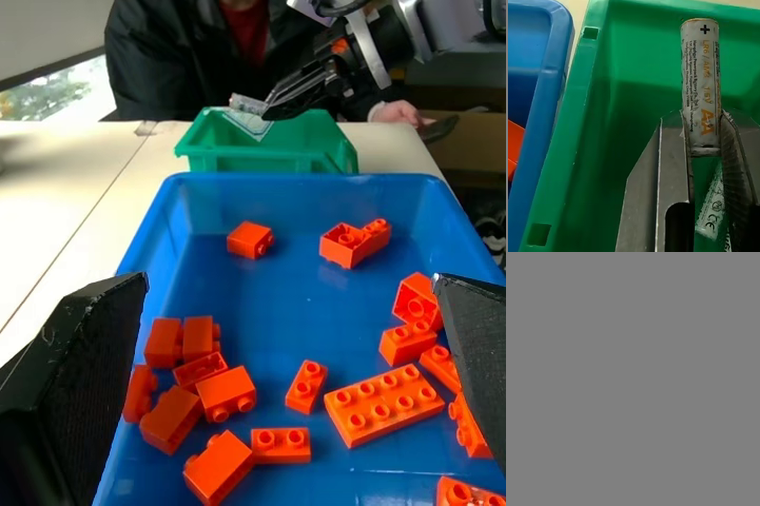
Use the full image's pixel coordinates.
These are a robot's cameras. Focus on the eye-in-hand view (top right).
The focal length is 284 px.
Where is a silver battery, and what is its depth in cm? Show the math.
Pixel: (700, 97)
Edges: (699, 19), (703, 155)
Span in pixels = sqrt((703 - 699)^2 + (155 - 19)^2) = 136 px
Physical span ≈ 4.8 cm
Depth = focal length * physical span / span in pixels = 284 * 4.8 / 136 = 10.0 cm
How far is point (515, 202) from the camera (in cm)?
10.8
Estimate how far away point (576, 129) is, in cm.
11.6
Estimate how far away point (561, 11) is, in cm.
15.3
